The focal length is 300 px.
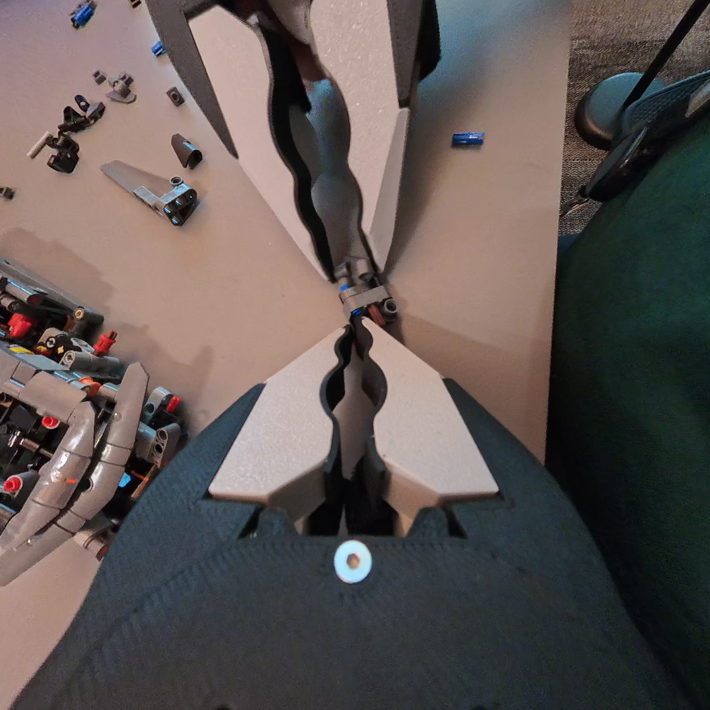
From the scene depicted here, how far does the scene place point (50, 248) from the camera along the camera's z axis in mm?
206

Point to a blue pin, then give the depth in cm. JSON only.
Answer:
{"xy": [467, 138], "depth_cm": 15.6}

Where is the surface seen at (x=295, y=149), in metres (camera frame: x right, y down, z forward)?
(-0.026, -0.090, 0.130)

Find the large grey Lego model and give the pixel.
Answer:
(65, 434)

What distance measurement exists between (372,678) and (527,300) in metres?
0.15

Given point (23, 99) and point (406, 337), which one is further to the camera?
point (23, 99)

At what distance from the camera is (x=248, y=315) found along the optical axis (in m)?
0.17

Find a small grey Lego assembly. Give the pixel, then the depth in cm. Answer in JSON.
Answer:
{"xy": [365, 297], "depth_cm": 14.2}

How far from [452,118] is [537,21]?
0.07 m

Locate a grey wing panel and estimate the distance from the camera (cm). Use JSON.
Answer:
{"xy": [154, 192], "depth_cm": 19.3}

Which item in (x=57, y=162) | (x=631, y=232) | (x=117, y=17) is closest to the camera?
(x=631, y=232)

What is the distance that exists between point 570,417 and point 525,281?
65 mm

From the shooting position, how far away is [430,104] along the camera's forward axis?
0.17 metres

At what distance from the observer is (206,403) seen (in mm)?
164

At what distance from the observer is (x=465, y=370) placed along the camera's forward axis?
14.2cm

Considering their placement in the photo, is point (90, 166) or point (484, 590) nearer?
point (484, 590)

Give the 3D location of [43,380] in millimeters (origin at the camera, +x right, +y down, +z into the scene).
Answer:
(-137, 11, 131)

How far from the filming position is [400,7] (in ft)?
0.29

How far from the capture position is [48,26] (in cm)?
25.0

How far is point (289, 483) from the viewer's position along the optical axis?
0.07 meters

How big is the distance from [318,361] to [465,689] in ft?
0.27
